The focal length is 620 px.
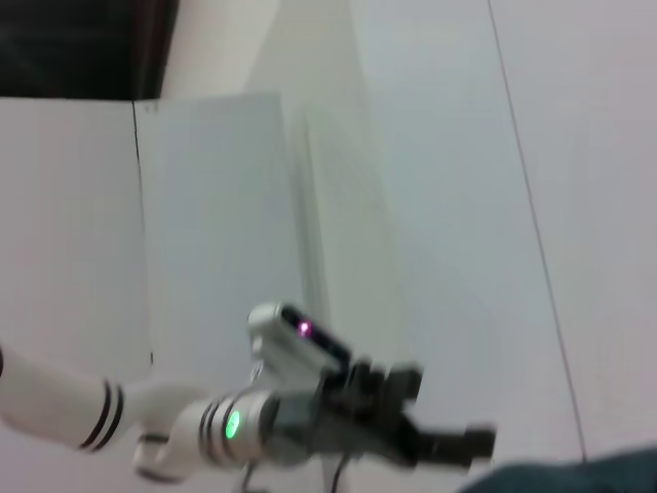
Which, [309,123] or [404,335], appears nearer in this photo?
[404,335]

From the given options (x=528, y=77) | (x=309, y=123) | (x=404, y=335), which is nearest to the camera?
(x=528, y=77)

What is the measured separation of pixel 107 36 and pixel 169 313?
2.349 metres

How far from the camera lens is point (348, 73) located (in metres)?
1.154

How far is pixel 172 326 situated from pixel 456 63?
0.841 meters

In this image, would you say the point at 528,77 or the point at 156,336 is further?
the point at 156,336

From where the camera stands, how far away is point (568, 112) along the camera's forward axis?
67.5 cm

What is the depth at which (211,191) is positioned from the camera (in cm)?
140.9

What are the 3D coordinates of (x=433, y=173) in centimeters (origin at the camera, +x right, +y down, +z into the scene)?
(14.5, -11.1, 91.6)

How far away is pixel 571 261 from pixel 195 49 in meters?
1.935

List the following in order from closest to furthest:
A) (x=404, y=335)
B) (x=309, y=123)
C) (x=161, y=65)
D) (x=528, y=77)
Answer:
1. (x=528, y=77)
2. (x=404, y=335)
3. (x=309, y=123)
4. (x=161, y=65)

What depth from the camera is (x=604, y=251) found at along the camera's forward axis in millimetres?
643

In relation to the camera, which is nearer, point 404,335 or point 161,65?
point 404,335

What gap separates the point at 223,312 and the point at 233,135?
40.7cm

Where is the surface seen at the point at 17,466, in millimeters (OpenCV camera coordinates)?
(-647, 446, 1278)

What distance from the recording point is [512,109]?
753 millimetres

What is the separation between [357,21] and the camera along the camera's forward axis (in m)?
1.108

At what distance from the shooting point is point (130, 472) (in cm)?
130.7

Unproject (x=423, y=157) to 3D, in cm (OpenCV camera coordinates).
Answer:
(13.3, -13.7, 94.0)

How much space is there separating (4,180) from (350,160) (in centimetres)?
76.6

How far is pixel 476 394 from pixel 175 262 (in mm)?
778

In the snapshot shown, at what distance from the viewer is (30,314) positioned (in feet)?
4.354

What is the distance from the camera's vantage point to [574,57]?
66.2cm
